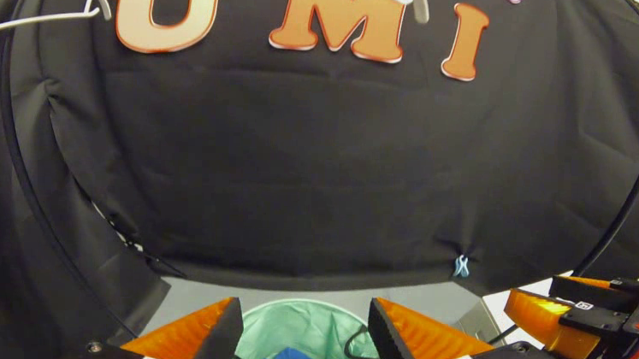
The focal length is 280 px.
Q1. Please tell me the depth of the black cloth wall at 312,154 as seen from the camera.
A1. 77.1 cm

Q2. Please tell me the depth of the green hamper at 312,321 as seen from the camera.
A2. 69.1 cm

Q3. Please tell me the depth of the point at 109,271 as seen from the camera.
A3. 74.4 cm

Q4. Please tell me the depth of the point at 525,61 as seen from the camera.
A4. 69.8 cm

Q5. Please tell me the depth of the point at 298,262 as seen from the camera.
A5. 105.6 cm

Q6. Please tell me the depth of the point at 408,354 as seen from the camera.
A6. 8.1 cm

